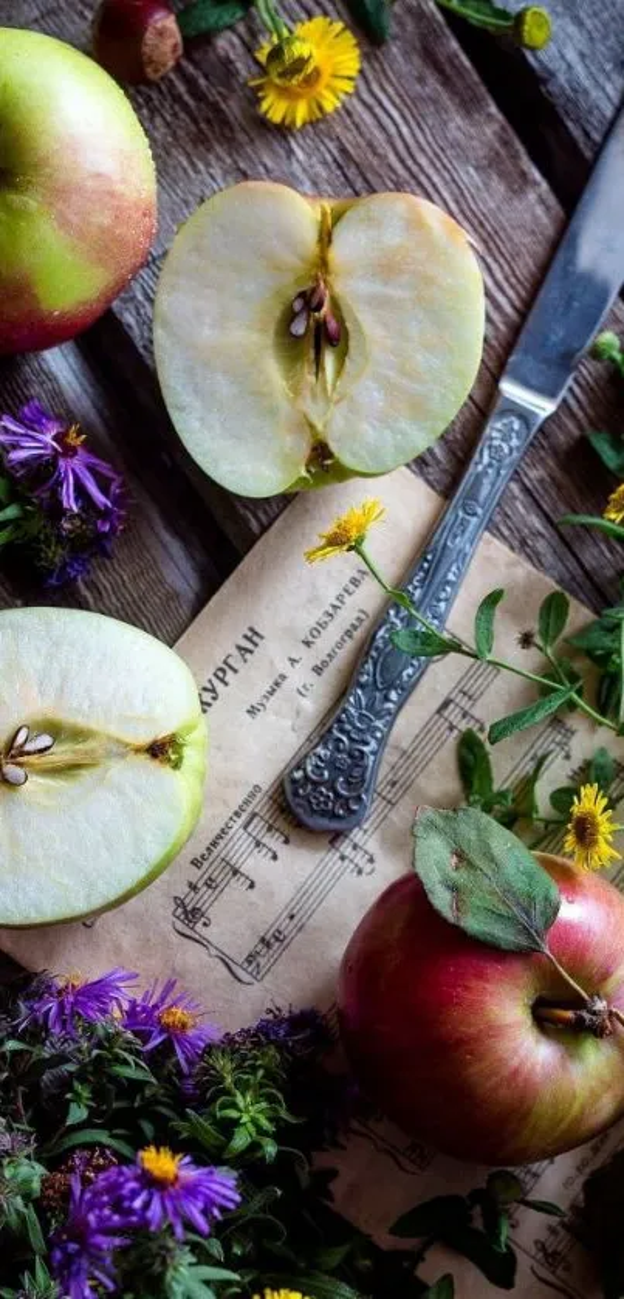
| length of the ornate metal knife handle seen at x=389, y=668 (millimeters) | 122 |
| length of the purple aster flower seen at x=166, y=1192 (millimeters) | 28 |
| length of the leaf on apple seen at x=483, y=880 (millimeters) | 41 |
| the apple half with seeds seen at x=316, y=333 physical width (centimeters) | 7 |
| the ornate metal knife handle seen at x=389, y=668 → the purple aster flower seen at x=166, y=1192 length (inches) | 6 |
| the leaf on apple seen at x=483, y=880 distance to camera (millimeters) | 473 |
